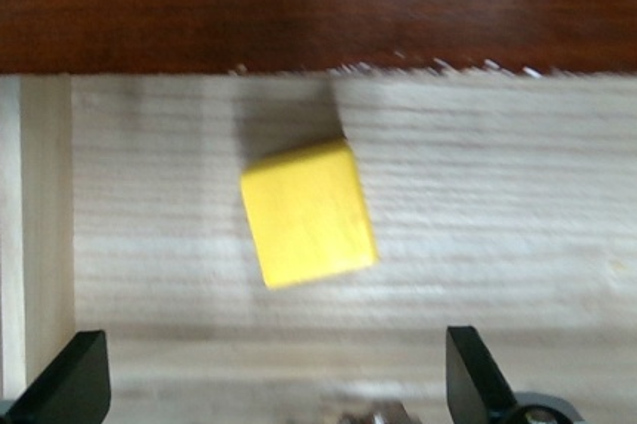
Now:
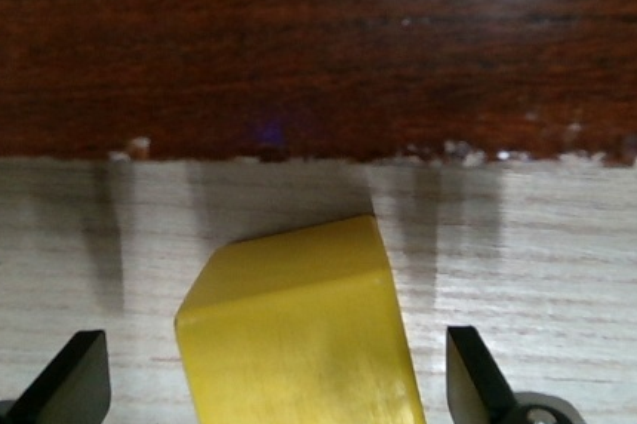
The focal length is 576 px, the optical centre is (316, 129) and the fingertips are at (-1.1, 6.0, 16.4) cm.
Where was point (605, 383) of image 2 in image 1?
[487, 240]
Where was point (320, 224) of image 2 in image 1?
[311, 142]
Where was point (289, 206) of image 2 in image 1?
[295, 134]
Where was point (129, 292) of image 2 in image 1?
[198, 189]
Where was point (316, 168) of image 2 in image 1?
[310, 110]
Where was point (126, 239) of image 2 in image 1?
[197, 156]
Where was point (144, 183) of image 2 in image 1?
[208, 120]
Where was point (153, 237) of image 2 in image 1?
[213, 155]
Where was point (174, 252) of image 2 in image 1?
[226, 164]
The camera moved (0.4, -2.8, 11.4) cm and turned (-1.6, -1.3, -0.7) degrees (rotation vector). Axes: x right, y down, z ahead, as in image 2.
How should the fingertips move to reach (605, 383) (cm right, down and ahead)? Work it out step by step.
In image 1: (487, 240)
Lens distortion: small
Corrected for the turn = (487, 240) rotated by (1.6, 1.3, 0.7) degrees = (499, 226)
Parallax in y = 226 - 383 = -157 px
Pixels from centre = 226 - 129 = 97 px
Depth = (focal length × move down - pixels from centre × move ahead) / parallax = (576 × (-2.8) - 97 × 11.4) / (-157) = (-1612.8 - 1105.8) / (-157) = -2718.6 / (-157) = 17.3 cm
Right of the camera = (x - centre x) × depth / focal length = (605 - 316) × 17.3 / 576 = 8.7 cm
Down from the camera = (y - centre y) × depth / focal length = (383 - 129) × 17.3 / 576 = 7.6 cm
From the fingertips = (right, down, depth) - fingertips = (8.7, 7.6, 17.3) - (-1.1, 6.0, 16.4) = (9.8, 1.6, 0.9) cm
Is that point where the fingertips would close? no
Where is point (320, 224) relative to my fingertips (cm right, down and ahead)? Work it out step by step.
In image 1: (311, 142)
Lens distortion: small
Corrected for the turn = (311, 142) rotated by (1.6, 1.3, 0.7) degrees = (324, 126)
Parallax in y = 126 - 224 = -98 px
Pixels from centre = 126 - 129 = -3 px
Depth = (focal length × move down - pixels from centre × move ahead) / parallax = (576 × (-2.8) - (-3) × 11.4) / (-98) = (-1612.8 - (-34.2)) / (-98) = -1578.6 / (-98) = 16.1 cm
Right of the camera = (x - centre x) × depth / focal length = (320 - 316) × 16.1 / 576 = 0.1 cm
Down from the camera = (y - centre y) × depth / focal length = (224 - 129) × 16.1 / 576 = 2.7 cm
From the fingertips = (right, down, depth) - fingertips = (0.1, 2.7, 16.1) - (-1.1, 6.0, 16.4) = (1.2, -3.3, -0.3) cm
Is that point where the fingertips would close? no
